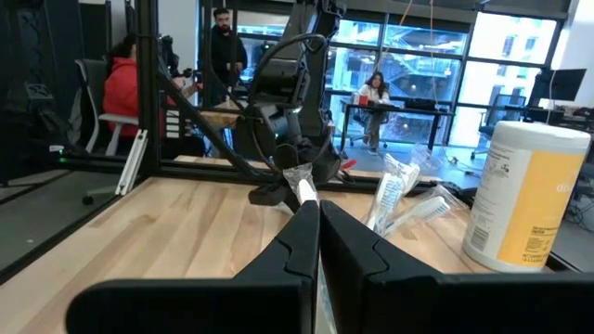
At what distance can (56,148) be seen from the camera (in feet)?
2.22

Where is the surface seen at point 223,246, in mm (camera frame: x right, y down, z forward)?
(-106, 120, 442)

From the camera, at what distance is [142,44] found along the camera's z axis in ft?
1.98

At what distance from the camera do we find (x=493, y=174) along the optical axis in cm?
43.5

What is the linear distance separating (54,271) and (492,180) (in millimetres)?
589

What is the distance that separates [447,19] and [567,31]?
1.52m

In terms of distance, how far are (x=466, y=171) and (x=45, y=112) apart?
13.675ft

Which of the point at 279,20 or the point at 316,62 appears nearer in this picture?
the point at 316,62

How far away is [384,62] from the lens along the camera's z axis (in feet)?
14.49

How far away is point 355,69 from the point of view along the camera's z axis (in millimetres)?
4440

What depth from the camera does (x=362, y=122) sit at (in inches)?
171.00

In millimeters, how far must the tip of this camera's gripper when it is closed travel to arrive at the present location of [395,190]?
164

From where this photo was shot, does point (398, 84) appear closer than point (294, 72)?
No

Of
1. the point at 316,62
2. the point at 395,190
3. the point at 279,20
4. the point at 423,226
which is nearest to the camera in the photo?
the point at 395,190

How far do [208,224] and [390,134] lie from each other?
4.34 metres

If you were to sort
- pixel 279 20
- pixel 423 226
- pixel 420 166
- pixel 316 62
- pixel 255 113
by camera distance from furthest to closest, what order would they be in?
pixel 279 20, pixel 316 62, pixel 423 226, pixel 255 113, pixel 420 166

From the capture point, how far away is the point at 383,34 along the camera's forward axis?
4325mm

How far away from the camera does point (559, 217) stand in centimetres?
41.2

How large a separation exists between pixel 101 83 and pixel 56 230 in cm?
194.4

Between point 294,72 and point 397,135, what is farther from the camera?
point 397,135

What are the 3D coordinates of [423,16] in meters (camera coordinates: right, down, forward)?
(1.819, -2.098, 4.256)

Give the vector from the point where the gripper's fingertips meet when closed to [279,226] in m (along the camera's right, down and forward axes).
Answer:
(-0.037, 0.088, 0.405)

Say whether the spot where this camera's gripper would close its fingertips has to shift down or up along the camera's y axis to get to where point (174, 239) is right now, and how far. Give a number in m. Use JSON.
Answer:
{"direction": "down", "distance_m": 0.094}

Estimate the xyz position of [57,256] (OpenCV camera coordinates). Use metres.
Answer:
(-0.306, 0.119, 0.383)

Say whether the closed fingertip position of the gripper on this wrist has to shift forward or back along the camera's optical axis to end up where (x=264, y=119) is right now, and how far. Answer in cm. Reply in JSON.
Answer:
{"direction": "forward", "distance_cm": 28.6}

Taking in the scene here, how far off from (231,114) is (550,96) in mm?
3727

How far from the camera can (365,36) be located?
171.43 inches
